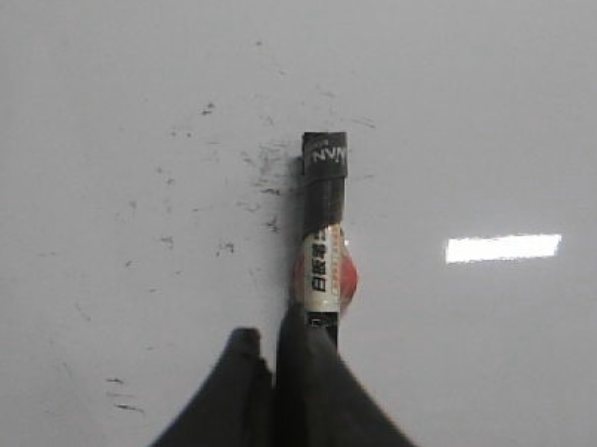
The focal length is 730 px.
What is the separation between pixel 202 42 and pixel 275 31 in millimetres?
37

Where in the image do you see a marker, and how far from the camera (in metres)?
(321, 254), 0.324 metres

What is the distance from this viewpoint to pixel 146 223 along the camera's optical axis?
35.1cm

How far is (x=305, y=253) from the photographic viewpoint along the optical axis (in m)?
0.33

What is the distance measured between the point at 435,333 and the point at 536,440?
67mm

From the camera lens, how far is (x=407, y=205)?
35.6 cm

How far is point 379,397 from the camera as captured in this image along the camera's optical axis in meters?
0.35

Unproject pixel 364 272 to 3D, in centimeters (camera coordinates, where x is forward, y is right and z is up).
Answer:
(35.3, 3.2, -2.4)

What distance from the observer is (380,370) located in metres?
0.35

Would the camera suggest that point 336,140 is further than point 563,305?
No

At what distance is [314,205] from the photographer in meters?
0.33

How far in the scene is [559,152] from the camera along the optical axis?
0.36 metres

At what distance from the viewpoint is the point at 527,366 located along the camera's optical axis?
1.151ft

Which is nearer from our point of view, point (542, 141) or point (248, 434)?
point (248, 434)

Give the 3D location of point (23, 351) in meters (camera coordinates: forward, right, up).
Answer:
(0.345, -0.131, -0.061)

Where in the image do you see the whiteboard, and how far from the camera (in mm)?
(579, 70), 364 mm

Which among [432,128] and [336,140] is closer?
[336,140]

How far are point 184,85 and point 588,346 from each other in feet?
0.76

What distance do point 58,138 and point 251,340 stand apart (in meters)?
0.27
